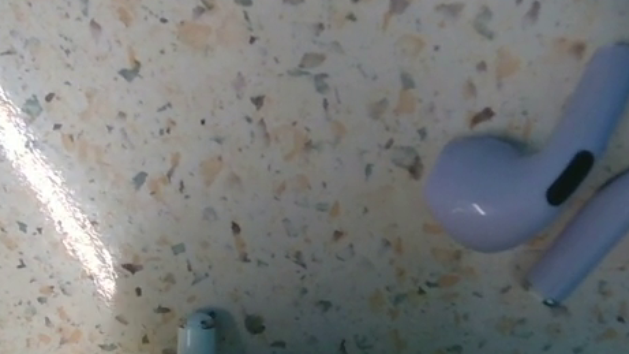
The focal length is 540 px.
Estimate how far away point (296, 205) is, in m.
0.084
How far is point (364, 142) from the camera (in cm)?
8.1
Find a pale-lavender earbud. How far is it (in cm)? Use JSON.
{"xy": [491, 192], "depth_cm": 6.9}
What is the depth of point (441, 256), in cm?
8.3
